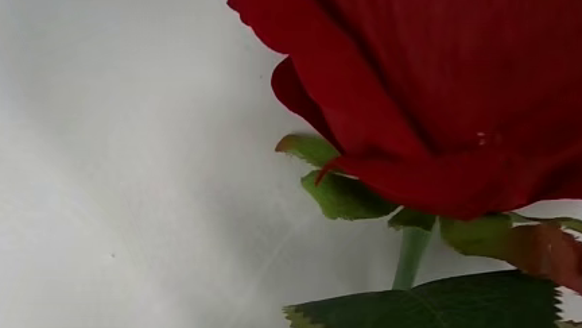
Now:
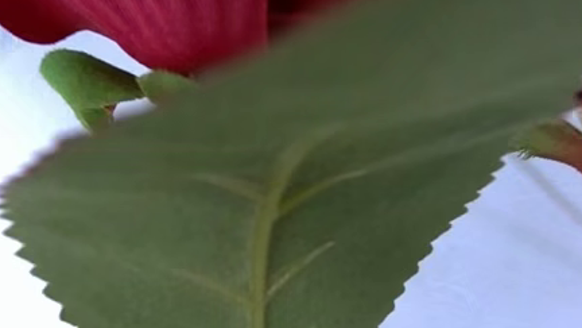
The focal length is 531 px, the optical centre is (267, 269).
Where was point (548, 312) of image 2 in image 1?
out of view
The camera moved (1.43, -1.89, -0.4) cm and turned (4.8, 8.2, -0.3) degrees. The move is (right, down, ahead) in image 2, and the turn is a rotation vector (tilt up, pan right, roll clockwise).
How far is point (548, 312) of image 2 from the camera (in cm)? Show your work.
Match in image 1: out of view, so can't triangulate
Estimated depth: about 16.2 cm
